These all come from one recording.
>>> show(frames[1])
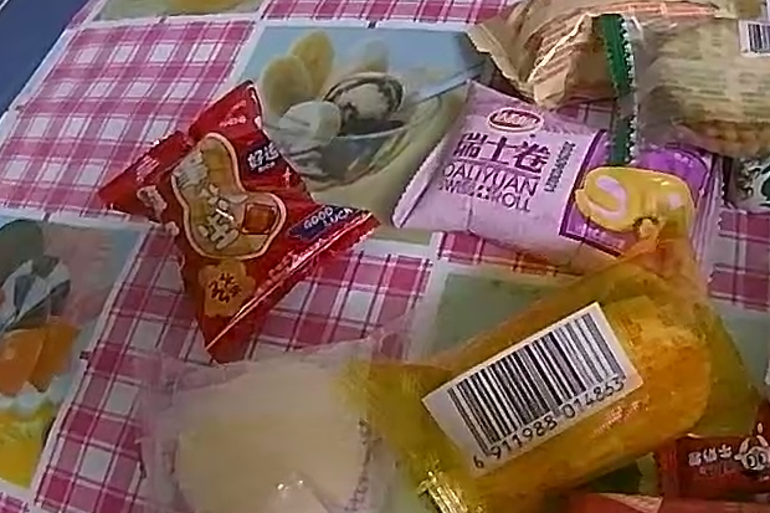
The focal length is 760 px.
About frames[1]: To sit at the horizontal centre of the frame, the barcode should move left.
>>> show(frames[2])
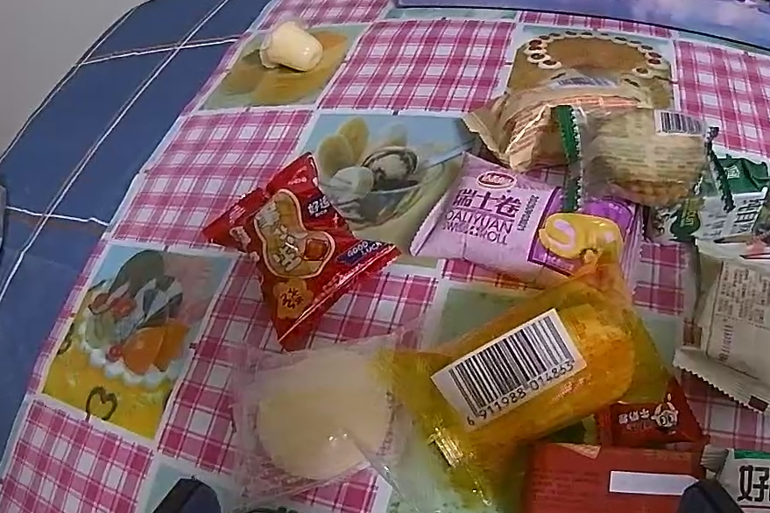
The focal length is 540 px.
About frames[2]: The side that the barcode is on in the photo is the right.
